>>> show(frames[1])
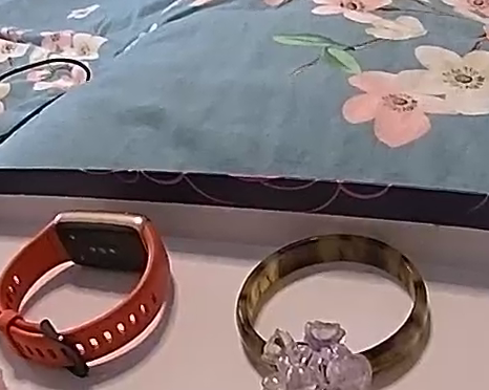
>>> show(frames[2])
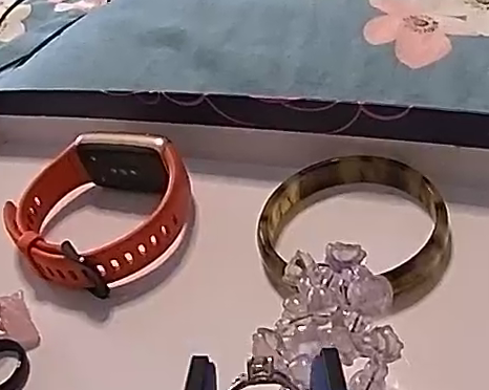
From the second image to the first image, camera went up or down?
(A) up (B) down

(A) up

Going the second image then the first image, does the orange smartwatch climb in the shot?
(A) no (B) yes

(A) no

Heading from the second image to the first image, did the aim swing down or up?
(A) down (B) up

(B) up

